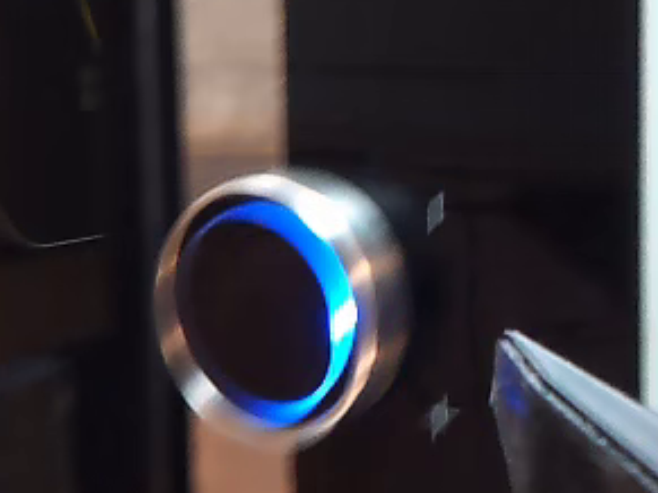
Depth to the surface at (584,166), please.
around 17.8 cm
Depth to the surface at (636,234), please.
around 17.5 cm
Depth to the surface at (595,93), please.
around 17.5 cm
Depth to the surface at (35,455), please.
around 24.4 cm
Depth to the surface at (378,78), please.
around 19.5 cm
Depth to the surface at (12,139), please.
around 23.5 cm
